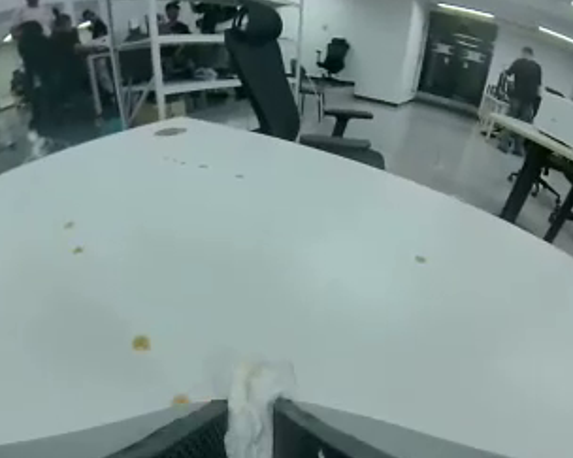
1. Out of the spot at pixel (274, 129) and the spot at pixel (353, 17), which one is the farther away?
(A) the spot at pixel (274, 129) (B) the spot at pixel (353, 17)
B
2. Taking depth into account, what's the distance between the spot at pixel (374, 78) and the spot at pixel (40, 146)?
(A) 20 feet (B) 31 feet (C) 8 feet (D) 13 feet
A
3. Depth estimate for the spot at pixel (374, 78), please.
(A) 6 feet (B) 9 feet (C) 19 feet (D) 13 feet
C
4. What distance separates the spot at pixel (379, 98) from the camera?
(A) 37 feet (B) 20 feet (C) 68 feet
B
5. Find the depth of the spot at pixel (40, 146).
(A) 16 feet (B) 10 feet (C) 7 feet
C
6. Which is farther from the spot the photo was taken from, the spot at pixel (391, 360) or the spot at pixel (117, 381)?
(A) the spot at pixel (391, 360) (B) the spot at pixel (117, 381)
A
